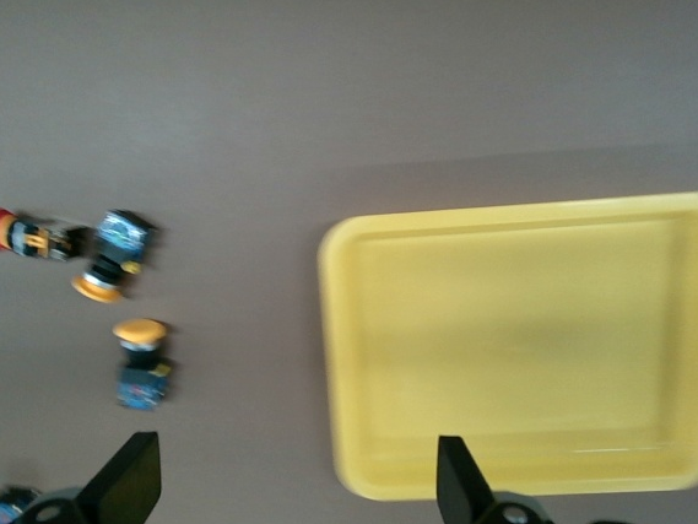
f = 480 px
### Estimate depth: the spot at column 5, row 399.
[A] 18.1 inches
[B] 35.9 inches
A

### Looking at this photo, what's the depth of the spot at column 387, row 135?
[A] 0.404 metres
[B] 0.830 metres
A

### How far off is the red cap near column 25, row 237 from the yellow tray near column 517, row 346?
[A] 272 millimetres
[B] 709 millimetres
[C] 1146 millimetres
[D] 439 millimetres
D

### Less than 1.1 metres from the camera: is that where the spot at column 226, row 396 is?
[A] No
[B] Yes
B

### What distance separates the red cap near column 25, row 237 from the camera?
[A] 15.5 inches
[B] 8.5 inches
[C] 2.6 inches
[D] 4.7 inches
A

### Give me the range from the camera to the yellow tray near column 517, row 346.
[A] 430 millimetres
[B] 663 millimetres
A

